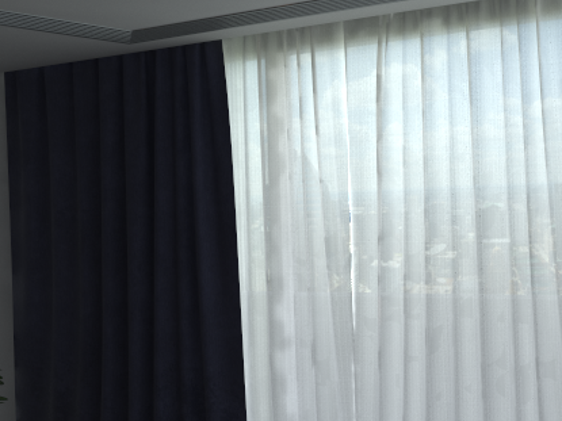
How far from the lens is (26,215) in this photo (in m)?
6.54

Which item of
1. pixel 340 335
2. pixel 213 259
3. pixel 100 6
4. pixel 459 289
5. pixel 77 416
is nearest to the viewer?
pixel 100 6

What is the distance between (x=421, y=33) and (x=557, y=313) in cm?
132

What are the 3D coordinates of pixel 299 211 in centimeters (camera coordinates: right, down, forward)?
(9, 1, 560)

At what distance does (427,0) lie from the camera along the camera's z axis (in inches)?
193

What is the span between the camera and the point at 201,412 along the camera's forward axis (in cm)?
593

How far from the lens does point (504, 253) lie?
5028mm

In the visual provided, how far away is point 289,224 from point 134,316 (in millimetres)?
987

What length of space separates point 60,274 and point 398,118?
2.16 metres

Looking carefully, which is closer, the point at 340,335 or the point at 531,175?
the point at 531,175

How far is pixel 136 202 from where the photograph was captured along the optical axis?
605 centimetres

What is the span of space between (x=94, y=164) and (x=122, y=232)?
403mm

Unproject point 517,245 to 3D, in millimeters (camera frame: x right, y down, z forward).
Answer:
(975, 145, 4946)

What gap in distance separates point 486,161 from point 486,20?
1.94 feet

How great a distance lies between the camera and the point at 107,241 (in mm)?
6171

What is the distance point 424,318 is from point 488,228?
0.52 meters

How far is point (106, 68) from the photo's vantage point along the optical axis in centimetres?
619

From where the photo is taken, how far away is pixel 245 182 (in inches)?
227

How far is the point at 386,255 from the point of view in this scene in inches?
208

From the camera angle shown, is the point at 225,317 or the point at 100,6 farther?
the point at 225,317

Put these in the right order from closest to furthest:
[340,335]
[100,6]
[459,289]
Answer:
1. [100,6]
2. [459,289]
3. [340,335]

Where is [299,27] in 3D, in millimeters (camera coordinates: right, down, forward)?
(87, -849, 5556)

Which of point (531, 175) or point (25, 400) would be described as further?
point (25, 400)
